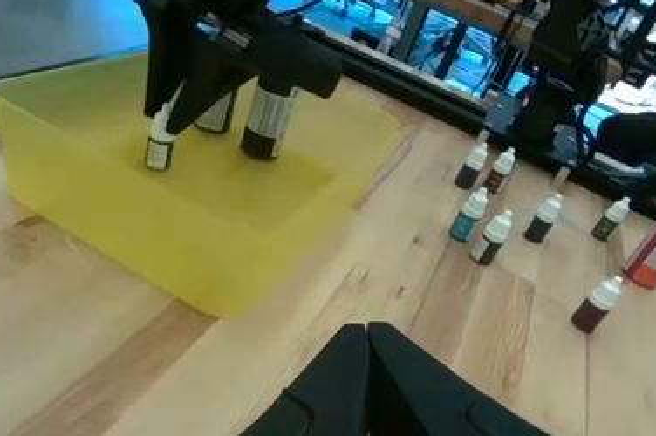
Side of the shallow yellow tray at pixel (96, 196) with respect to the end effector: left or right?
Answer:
Left
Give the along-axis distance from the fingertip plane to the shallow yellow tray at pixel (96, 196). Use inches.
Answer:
8.1 in
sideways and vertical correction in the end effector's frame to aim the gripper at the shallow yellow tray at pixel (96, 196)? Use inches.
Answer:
5.2 in left, 0.8 in down
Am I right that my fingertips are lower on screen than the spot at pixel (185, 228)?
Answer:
Yes
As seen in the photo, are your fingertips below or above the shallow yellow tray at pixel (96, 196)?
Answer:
Below
